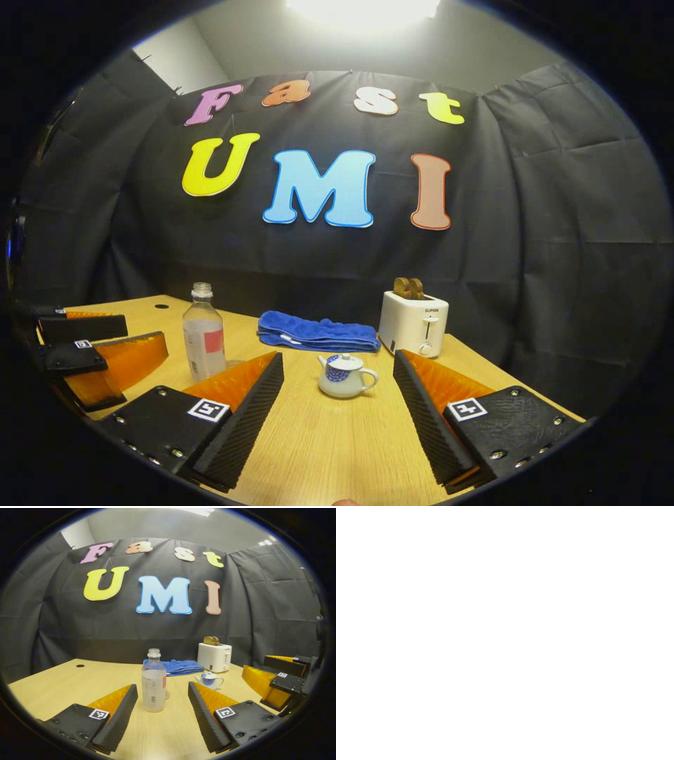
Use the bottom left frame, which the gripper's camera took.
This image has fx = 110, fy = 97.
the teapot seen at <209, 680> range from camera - 0.351 m
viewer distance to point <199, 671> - 0.597 m
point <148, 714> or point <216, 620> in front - point <148, 714>
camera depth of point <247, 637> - 0.769 m
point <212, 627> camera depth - 0.769 m
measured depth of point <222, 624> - 0.781 m
